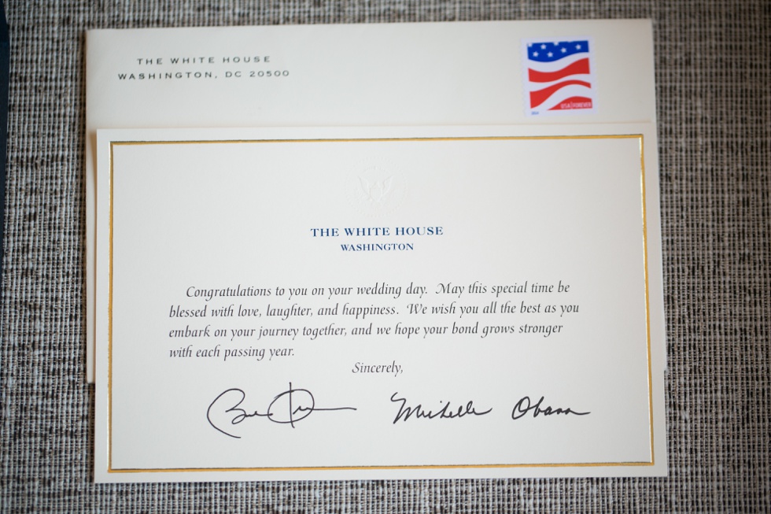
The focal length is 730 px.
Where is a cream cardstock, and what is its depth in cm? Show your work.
Position in the image: (378, 304)
Edge pixels: (98, 308), (661, 300)
Span in the image = √((661 − 98)² + (308 − 300)²) = 563 px
Physical span ≈ 17.7 cm
Depth = focal length × physical span ÷ span in the image = 730 × 17.7 ÷ 563 = 23.0 cm
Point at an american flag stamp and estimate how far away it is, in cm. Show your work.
Position in the image: (558, 76)
Edge pixels: (555, 41), (562, 112)
Span in the image = √((562 − 555)² + (112 − 41)²) = 71 px
Physical span ≈ 2.3 cm
Depth = focal length × physical span ÷ span in the image = 730 × 2.3 ÷ 71 = 23.6 cm
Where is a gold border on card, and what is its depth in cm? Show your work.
Position in the image: (382, 468)
Edge pixels: (111, 330), (646, 291)
Span in the image = √((646 − 111)² + (330 − 291)²) = 536 px
Physical span ≈ 16.8 cm
Depth = focal length × physical span ÷ span in the image = 730 × 16.8 ÷ 536 = 22.9 cm
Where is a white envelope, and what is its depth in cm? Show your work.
Position in the image: (360, 83)
Edge pixels: (89, 102), (651, 59)
Span in the image = √((651 − 89)² + (102 − 59)²) = 564 px
Physical span ≈ 18.1 cm
Depth = focal length × physical span ÷ span in the image = 730 × 18.1 ÷ 564 = 23.4 cm
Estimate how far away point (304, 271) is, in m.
0.23
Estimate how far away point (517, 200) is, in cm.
23.1
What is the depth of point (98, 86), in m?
0.23
